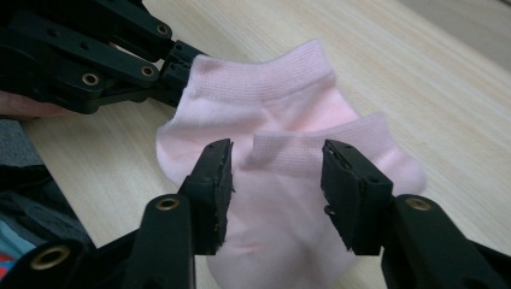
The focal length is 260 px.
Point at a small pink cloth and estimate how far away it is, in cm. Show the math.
Position in the image: (270, 105)
Edge pixels: (191, 74), (352, 259)
Span in the image = √((352 − 191)² + (259 − 74)²) = 245 px
True span ≈ 9.6 cm
Distance from the camera = focal length × true span ÷ span in the image = 260 × 9.6 ÷ 245 = 10.2 cm
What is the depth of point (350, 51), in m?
0.162
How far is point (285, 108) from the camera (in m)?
0.118
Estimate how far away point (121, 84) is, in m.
0.111
